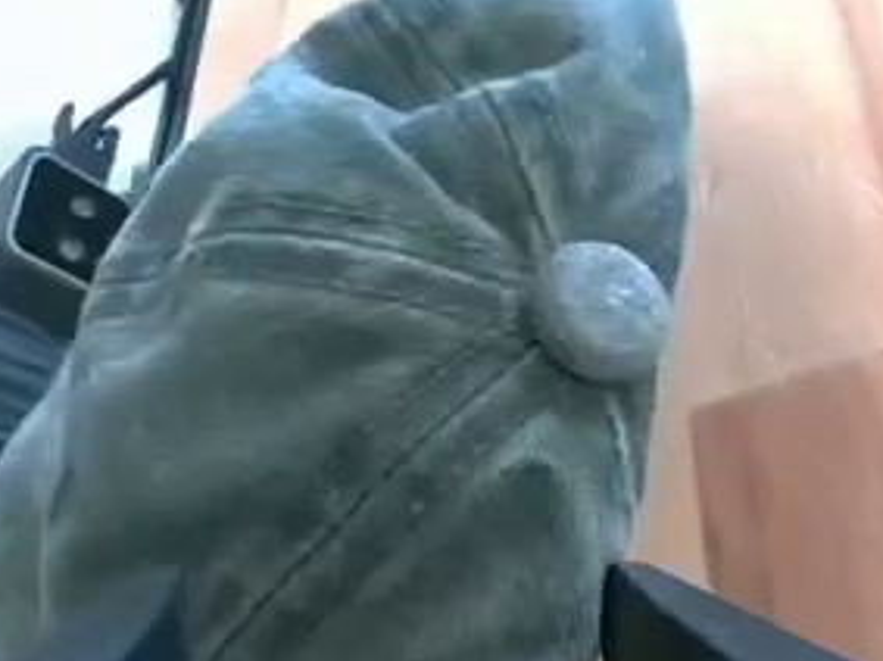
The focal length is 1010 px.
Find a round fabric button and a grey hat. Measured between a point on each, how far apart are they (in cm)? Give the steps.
Round fabric button: at (600, 297), depth ≈ 11.3 cm
Grey hat: at (338, 425), depth ≈ 11.3 cm
Gap across the image ≈ 3.3 cm
Depth gap = 11.3 - 11.3 = 0.0 cm
Straight-line distance = √(gap across the image² + depth gap²) = √(3.3² + 0.0²) = 3.3 cm
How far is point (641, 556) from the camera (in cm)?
17.3
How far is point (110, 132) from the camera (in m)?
0.379
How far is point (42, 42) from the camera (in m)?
2.912
